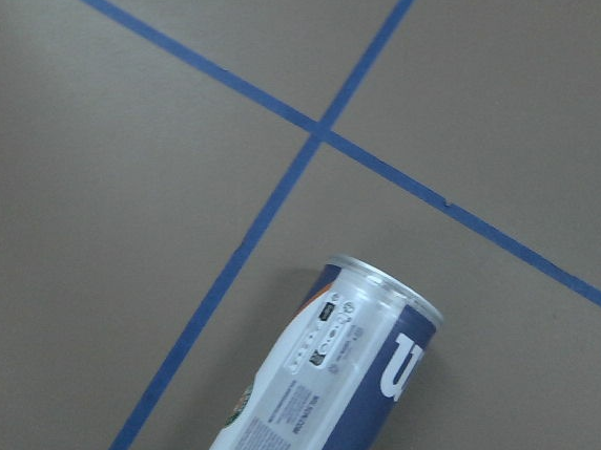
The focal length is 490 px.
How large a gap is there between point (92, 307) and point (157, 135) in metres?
0.118

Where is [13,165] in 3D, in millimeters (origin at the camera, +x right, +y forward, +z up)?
(-186, 318, 39)

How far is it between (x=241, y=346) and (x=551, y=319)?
20.4 cm

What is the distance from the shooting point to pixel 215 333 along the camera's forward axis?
1.005 feet

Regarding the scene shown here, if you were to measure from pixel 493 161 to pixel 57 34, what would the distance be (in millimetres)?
314

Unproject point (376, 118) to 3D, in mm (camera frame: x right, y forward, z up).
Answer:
(53, 340, 75)

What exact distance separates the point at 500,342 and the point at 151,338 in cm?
22.3

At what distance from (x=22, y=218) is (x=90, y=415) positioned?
0.130 metres

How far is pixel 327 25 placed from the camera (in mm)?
351

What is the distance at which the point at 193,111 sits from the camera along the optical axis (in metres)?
0.333

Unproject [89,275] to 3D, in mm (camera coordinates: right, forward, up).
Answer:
(-132, 308, -32)

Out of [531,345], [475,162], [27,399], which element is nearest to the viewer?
[27,399]

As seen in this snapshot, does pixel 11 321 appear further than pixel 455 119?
No

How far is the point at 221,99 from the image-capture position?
336 millimetres

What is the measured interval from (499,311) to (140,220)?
9.53 inches

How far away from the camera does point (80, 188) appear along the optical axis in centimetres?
31.8

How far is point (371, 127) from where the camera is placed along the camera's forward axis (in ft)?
1.110

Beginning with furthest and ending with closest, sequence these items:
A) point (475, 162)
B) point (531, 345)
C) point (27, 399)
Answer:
point (475, 162) > point (531, 345) > point (27, 399)

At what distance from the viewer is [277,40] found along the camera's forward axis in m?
0.346

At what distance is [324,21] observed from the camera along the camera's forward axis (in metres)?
0.351

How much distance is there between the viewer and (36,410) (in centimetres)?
29.2

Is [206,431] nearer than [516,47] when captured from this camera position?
Yes
